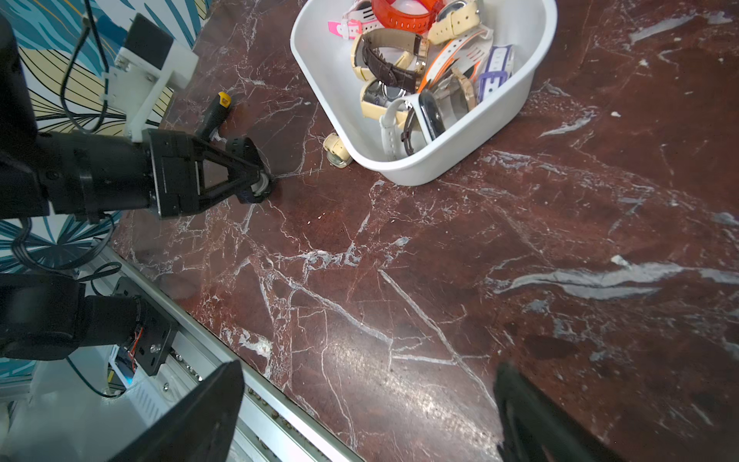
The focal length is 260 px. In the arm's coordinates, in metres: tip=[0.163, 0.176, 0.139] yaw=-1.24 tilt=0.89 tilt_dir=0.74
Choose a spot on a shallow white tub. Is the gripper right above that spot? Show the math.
Shallow white tub: at (522, 21)
Going straight down, the gripper lands at: (437, 348)
Error right in the image: about 0.092 m
Error up in the image: about 0.216 m
Image right, in the arm's axes = (cos(yaw), sin(yaw)) = (cos(-1.24), sin(-1.24)) = (0.325, -0.946)
Image up, in the arm's axes = (-sin(yaw), cos(yaw)) = (0.946, 0.325)
Move = error right * image right + error up * image up = 0.092 * (0.325, -0.946) + 0.216 * (0.946, 0.325) = (0.234, -0.017) m
Target = tip + move = (0.163, 0.176) + (0.234, -0.017) = (0.397, 0.159) m
Length of the move = sqrt(0.234^2 + (-0.017)^2) = 0.235 m
Lined up (within 0.02 m)? 0.235 >= 0.02, so no
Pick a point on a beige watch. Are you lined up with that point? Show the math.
Beige watch: at (455, 21)
Going straight down, the gripper lands at: (437, 348)
Error right in the image: about 0.047 m
Error up in the image: about 0.225 m
Image right, in the arm's axes = (cos(yaw), sin(yaw)) = (cos(-1.24), sin(-1.24)) = (0.325, -0.946)
Image up, in the arm's axes = (-sin(yaw), cos(yaw)) = (0.946, 0.325)
Move = error right * image right + error up * image up = 0.047 * (0.325, -0.946) + 0.225 * (0.946, 0.325) = (0.228, 0.029) m
Target = tip + move = (0.163, 0.176) + (0.228, 0.029) = (0.391, 0.205) m
Length of the move = sqrt(0.228^2 + 0.029^2) = 0.230 m
Lined up (within 0.02 m)? 0.230 >= 0.02, so no
